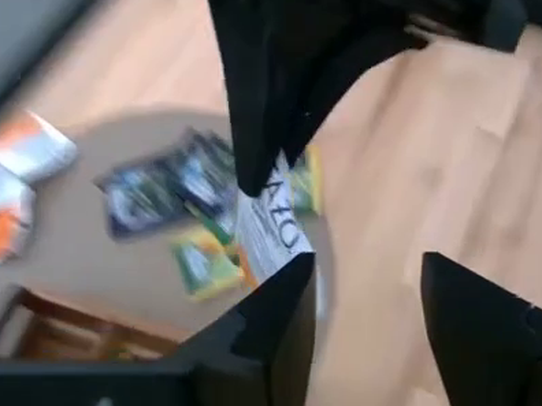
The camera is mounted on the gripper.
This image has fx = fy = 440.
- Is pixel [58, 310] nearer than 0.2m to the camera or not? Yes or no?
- No
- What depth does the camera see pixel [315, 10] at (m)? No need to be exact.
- 0.12m
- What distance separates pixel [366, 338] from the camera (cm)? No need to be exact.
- 39cm
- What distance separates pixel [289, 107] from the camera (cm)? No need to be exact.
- 14cm
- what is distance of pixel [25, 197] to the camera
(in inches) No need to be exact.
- 19in
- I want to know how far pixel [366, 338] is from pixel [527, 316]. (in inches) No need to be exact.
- 13in
